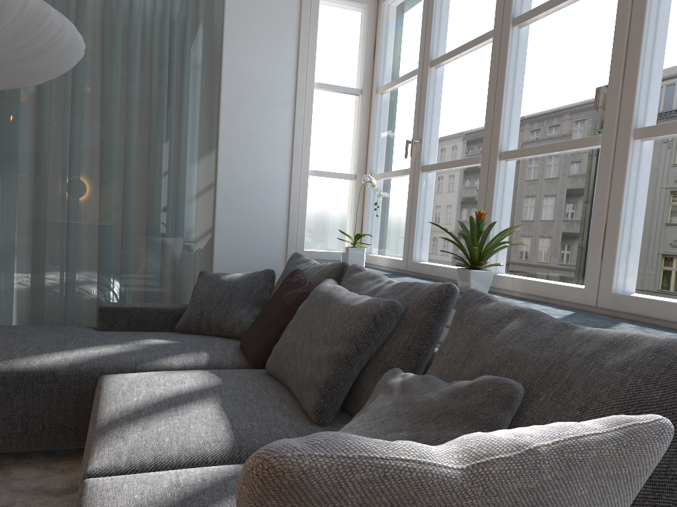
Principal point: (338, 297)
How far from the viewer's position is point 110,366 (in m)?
2.33

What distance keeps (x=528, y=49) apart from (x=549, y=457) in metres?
27.2

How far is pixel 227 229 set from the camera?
11.5ft

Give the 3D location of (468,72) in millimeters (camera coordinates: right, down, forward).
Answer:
(5719, -9925, 25738)

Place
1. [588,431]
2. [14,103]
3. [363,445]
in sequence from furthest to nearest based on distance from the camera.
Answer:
1. [14,103]
2. [588,431]
3. [363,445]

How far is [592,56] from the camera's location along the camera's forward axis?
2336 centimetres

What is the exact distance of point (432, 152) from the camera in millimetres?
34884

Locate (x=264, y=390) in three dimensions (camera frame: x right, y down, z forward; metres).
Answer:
(-0.26, 0.33, 2.05)

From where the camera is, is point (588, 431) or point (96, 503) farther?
point (96, 503)

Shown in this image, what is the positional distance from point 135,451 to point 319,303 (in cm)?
85

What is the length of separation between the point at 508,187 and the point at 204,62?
1280 inches

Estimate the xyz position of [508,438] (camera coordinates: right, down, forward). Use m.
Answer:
(0.17, 0.14, 0.58)

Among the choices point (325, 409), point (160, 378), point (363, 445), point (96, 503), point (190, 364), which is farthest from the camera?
point (190, 364)

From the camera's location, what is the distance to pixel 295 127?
356cm

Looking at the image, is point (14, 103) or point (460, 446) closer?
point (460, 446)

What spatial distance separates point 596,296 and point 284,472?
1.68 metres

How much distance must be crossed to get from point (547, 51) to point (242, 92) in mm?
24355

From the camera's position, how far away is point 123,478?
4.43 ft

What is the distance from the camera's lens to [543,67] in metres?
24.4

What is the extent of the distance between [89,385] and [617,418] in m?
2.09

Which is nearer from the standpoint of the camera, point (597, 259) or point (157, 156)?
point (597, 259)

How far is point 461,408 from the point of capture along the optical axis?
1.16 m

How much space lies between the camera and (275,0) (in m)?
3.44
